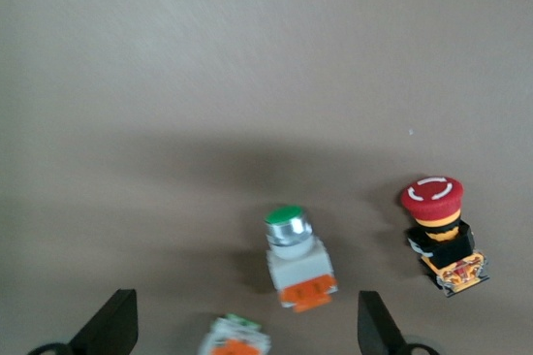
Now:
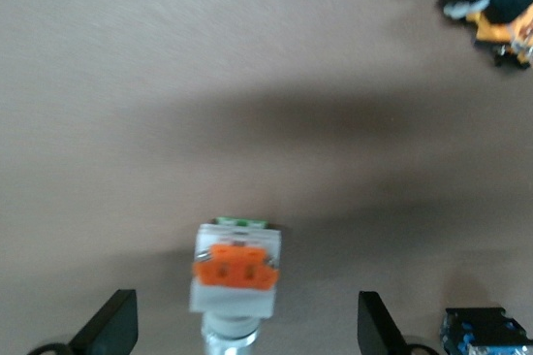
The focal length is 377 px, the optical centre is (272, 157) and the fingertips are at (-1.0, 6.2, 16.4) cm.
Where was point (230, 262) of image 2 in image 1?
[233, 352]
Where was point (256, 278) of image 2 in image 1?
out of view
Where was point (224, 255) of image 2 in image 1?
[230, 346]
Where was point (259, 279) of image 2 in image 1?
out of view
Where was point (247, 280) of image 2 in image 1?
out of view
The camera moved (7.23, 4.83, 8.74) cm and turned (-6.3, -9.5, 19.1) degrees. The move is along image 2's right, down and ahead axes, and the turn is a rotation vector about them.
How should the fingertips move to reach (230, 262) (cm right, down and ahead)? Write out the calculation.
Match in image 1: (233, 352)
Lens distortion: small
Without the rotation = (233, 352) rotated by (6.3, 9.5, -19.1) degrees = (352, 296)
Shift in x = 352 - 230 = 122 px
Pixels from centre = 352 - 272 = 80 px
Depth = (focal length * move right - pixels from centre * move ahead) / shift = (377 * 7.23 - 80 * 8.74) / 122 = (2725.71 - 699.2) / 122 = 2026.51 / 122 = 16.6 cm
Right of the camera = (x - centre x) * depth / focal length = (230 - 272) * 16.6 / 377 = -1.8 cm
Down from the camera = (y - centre y) * depth / focal length = (262 - 157) * 16.6 / 377 = 4.6 cm
Offset = (right, down, depth) - fingertips = (-1.8, 4.6, 16.6) - (-1.0, 6.2, 16.4) = (-0.8, -1.6, 0.2) cm
Is that point where the fingertips would close? maybe
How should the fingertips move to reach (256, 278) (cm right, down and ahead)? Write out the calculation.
Match in image 1: out of view, so can't triangulate
Estimated depth ~ 16.9 cm
Right of the camera = (x - centre x) * depth / focal length = (256 - 272) * 16.9 / 377 = -0.7 cm
Down from the camera = (y - centre y) * depth / focal length = (278 - 157) * 16.9 / 377 = 5.4 cm
Offset = (right, down, depth) - fingertips = (-0.7, 5.4, 16.9) - (-1.0, 6.2, 16.4) = (0.3, -0.8, 0.5) cm
Is that point where the fingertips would close? maybe
